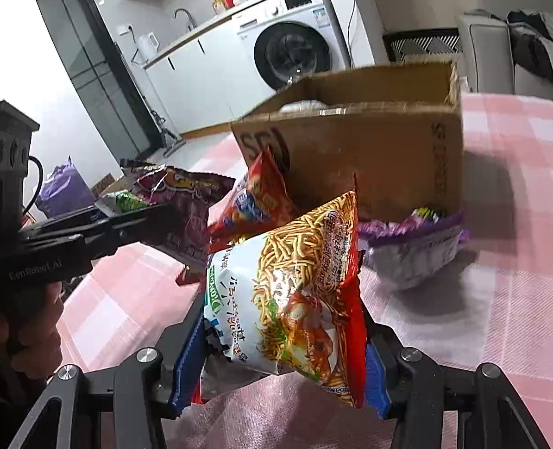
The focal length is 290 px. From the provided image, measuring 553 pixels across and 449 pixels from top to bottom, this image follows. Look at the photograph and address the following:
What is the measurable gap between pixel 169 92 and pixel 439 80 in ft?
10.344

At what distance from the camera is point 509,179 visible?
10.09 inches

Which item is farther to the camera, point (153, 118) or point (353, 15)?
point (153, 118)

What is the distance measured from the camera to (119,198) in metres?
0.150

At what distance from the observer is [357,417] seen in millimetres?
152

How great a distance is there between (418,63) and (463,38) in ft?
5.518

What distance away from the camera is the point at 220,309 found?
4.06 inches

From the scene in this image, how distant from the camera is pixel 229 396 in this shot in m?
0.195

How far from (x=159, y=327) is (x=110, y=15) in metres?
3.614

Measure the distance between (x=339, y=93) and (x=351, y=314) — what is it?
381 mm

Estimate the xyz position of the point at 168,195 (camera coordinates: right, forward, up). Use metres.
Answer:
(-0.066, 0.167, 0.018)

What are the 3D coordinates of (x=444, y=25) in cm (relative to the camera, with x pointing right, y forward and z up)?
(135.1, 157.0, 162.0)

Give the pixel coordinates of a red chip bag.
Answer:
[260,198]

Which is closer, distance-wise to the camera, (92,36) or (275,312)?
(275,312)

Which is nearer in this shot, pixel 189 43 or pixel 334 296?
pixel 334 296

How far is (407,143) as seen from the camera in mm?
199

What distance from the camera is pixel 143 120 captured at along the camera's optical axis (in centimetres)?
291.6

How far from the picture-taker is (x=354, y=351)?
0.300 feet
